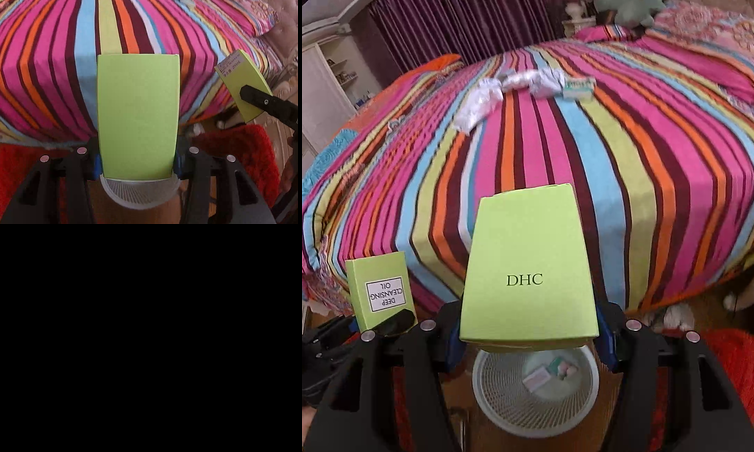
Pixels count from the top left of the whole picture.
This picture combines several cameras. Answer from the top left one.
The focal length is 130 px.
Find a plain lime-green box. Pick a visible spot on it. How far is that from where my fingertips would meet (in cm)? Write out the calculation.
Where the fingertips would meet: pixel (137, 128), depth ~ 13.1 cm
Plain lime-green box: pixel (138, 114), depth ~ 6.8 cm
Ahead = object depth - fingertip depth = 6.8 - 13.1 = -6.3 cm
Right of the fingertips ~ 0.0 cm
Down from the fingertips ~ -2.5 cm
Straight-line distance = sqrt(ahead**2 + right**2 + down**2) = sqrt((-6.3)**2 + 0.0**2 + (-2.5)**2) = 6.8 cm
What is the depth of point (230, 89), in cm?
13.1
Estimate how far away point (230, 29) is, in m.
0.346
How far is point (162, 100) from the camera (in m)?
0.068
